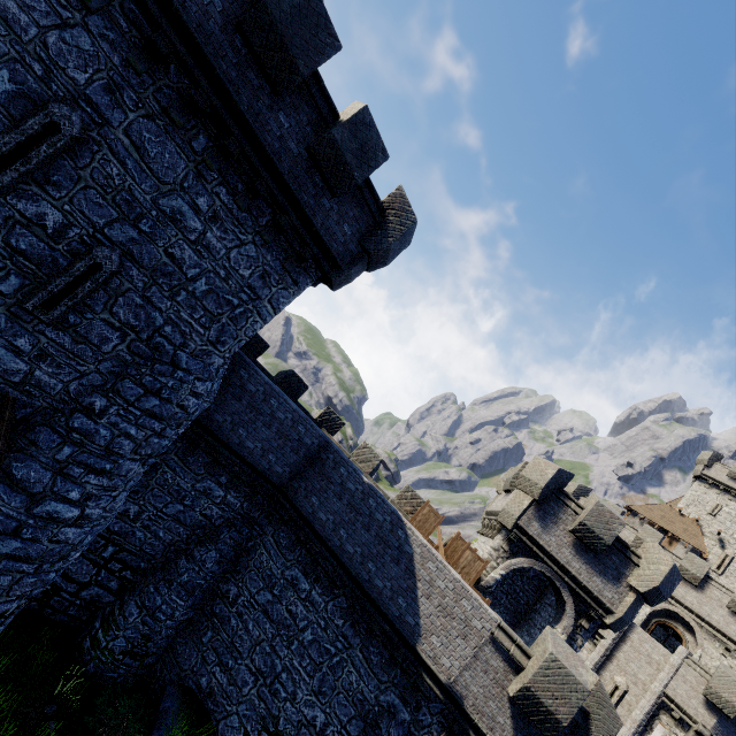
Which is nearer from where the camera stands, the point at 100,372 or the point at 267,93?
the point at 267,93

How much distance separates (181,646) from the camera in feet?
43.4

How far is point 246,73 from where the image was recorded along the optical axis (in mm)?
7898

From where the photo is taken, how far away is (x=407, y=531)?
1317 centimetres

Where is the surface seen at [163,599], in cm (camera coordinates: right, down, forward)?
(-702, 797, 1266)

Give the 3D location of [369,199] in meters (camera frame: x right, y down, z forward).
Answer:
(0.05, -4.79, 10.47)

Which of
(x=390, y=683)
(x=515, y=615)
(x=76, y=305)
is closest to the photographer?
(x=76, y=305)

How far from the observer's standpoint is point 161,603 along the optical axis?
12.6m

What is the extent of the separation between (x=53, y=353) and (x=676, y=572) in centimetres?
2246

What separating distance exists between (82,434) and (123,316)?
298cm

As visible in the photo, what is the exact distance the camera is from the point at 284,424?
1377 centimetres

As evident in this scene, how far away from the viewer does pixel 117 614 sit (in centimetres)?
1238

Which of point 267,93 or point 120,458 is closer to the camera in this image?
point 267,93

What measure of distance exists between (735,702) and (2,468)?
34.2 m

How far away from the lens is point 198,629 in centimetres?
1337

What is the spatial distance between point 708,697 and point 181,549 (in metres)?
29.3

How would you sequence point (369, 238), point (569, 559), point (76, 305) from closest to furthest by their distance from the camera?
point (76, 305)
point (369, 238)
point (569, 559)

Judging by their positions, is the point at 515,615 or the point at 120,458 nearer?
the point at 120,458

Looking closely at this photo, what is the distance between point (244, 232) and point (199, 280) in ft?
5.47

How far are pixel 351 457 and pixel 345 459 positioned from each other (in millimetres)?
4072

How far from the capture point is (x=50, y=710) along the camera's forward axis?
1014 cm

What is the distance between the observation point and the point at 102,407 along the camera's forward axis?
9.02 metres

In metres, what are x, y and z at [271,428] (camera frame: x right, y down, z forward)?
(-3.55, 2.23, 13.60)
